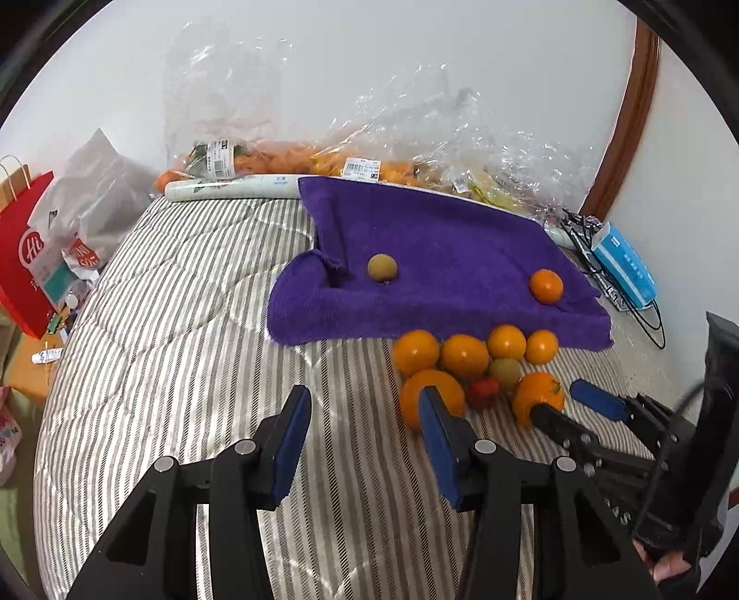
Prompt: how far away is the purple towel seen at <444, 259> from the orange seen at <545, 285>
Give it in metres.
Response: about 0.122m

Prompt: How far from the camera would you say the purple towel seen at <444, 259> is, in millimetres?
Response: about 301mm

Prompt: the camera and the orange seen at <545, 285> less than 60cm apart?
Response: yes

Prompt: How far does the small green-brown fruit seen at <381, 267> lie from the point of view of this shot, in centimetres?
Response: about 24.4cm

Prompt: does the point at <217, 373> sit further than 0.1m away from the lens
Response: yes

